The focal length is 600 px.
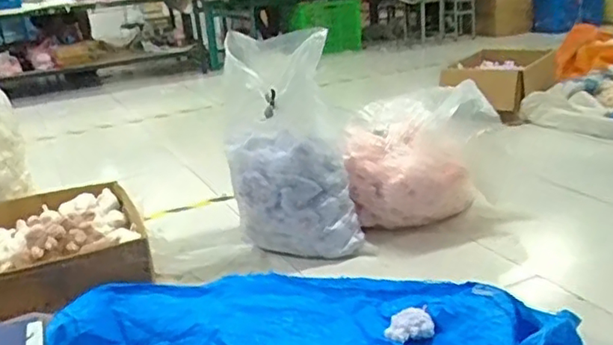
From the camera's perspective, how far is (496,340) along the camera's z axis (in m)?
1.369

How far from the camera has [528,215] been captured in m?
2.103

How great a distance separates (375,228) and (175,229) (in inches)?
28.52

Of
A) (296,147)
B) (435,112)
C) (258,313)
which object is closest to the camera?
(258,313)

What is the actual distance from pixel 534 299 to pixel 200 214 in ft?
3.912

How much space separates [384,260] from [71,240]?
977 mm

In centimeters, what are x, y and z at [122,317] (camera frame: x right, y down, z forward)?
(-45.2, 35.8, 146.9)

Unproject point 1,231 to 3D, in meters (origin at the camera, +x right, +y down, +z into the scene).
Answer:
(-0.877, 0.171, 1.717)

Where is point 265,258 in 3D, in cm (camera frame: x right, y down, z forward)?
(-13.2, 27.9, 193.0)

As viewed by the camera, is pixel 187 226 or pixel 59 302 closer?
pixel 59 302

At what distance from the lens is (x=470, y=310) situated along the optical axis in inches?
58.65

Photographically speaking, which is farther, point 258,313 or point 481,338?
point 258,313

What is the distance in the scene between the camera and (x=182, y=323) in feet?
4.796

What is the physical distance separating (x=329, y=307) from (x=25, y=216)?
958 mm

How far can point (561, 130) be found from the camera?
274.3 centimetres

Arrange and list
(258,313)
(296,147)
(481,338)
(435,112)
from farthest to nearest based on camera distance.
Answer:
1. (435,112)
2. (296,147)
3. (258,313)
4. (481,338)

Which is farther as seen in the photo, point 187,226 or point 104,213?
point 187,226

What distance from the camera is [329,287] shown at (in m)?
1.701

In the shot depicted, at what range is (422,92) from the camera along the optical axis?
2.075 meters

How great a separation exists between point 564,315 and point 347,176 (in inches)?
30.68

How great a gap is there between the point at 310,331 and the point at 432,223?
0.692m

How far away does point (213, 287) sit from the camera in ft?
5.201

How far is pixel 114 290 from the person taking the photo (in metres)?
1.493
